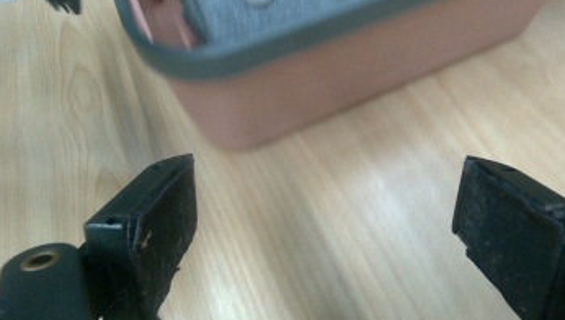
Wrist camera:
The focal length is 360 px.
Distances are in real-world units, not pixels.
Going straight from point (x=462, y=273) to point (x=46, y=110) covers 277 mm.
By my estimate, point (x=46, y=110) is 245 mm from the camera.
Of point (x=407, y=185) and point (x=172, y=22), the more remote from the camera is point (x=172, y=22).
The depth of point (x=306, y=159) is 212 mm.
